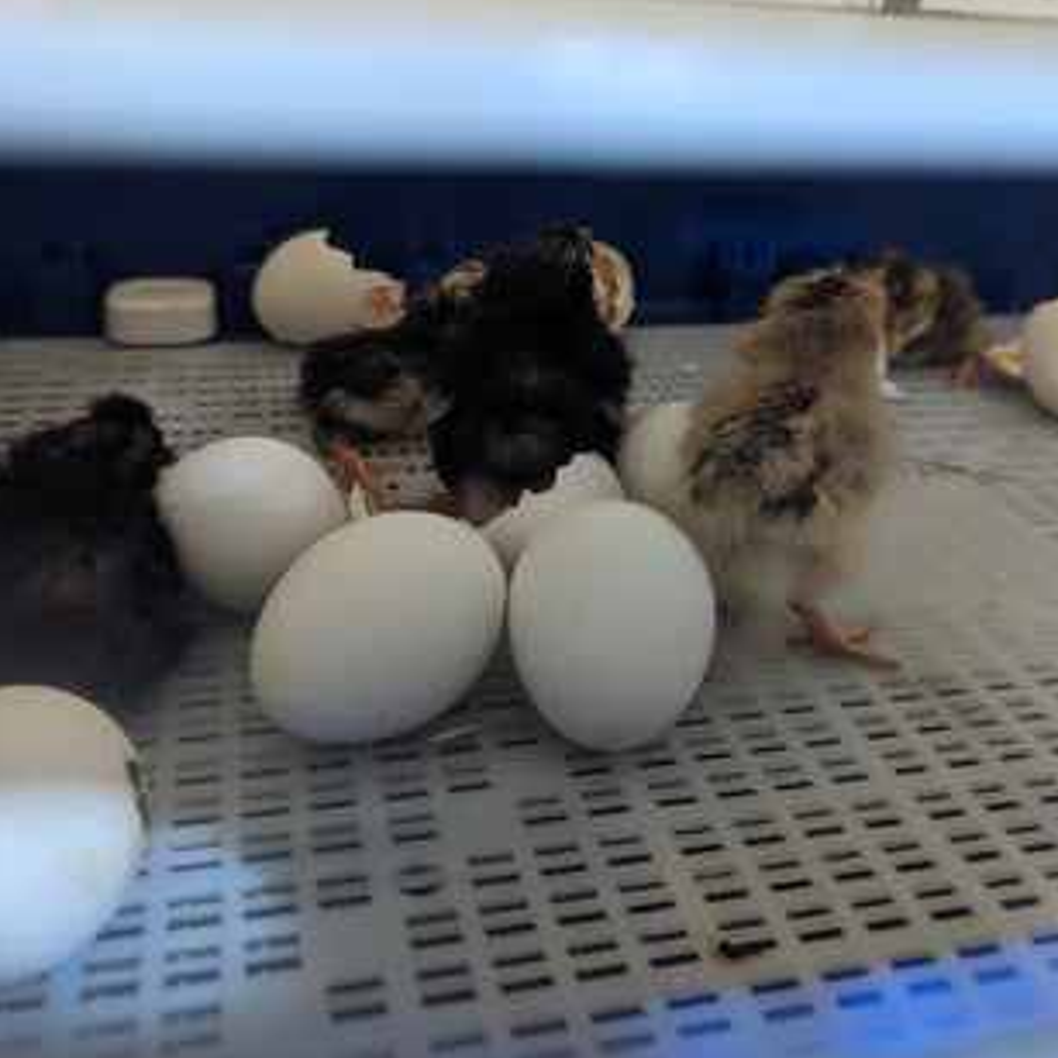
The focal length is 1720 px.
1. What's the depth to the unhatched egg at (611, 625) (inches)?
Approx. 13.6 in.
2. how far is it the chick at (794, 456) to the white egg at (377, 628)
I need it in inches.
Approx. 3.8 in.
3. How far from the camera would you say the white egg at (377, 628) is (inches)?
Approx. 13.7 in.
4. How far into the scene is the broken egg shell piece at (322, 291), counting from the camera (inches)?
Approx. 18.6 in.
